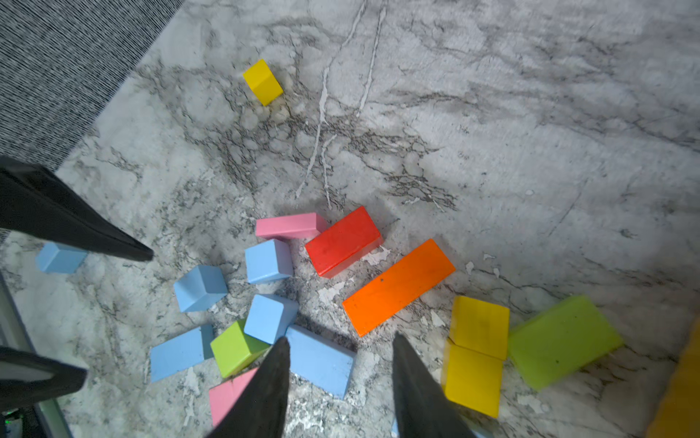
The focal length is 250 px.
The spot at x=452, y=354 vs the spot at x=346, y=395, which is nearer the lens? the spot at x=452, y=354
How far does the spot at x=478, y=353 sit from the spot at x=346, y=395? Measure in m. about 0.108 m
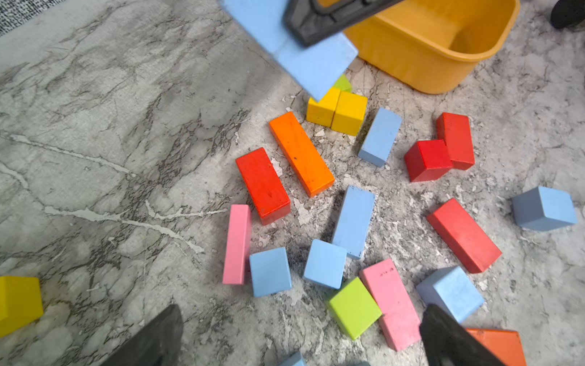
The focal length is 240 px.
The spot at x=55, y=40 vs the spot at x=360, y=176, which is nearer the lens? the spot at x=360, y=176
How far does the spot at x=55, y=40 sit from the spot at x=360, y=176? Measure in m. about 0.397 m
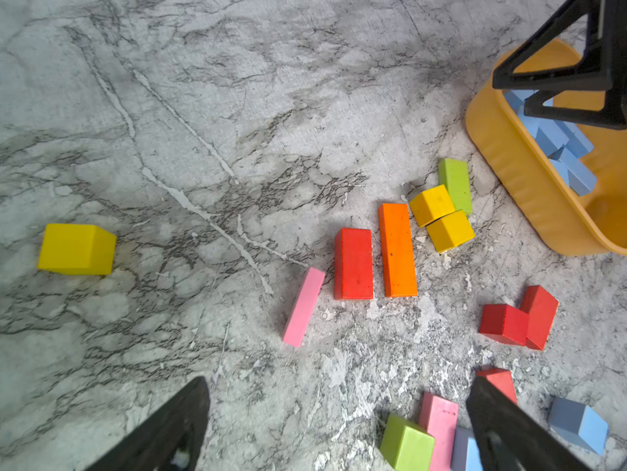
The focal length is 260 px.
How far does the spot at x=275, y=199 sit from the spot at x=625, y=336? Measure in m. about 0.438 m
